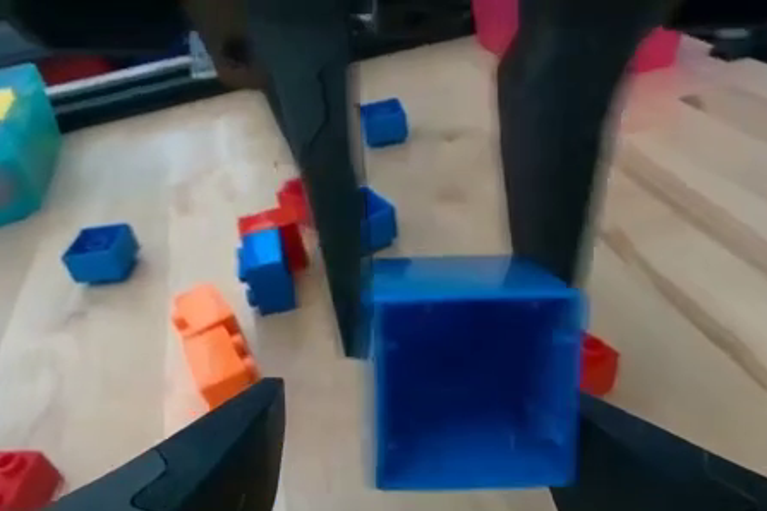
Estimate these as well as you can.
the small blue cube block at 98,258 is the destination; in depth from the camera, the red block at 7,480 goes farther
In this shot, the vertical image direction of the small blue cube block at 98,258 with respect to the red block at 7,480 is up.
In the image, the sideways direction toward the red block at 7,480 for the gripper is left.
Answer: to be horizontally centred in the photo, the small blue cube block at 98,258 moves right.
